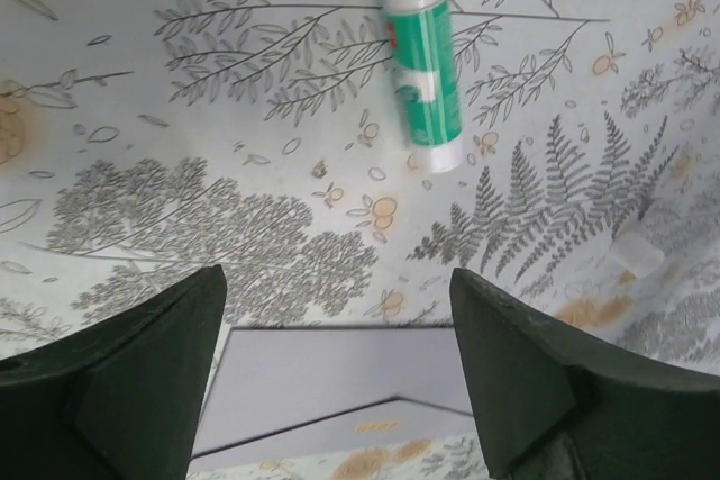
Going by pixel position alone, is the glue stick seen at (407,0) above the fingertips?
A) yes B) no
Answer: A) yes
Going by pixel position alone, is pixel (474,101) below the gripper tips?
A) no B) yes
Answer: A) no
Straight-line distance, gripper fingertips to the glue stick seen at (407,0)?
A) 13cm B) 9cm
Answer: B) 9cm
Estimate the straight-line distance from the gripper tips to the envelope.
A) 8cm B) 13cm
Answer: B) 13cm
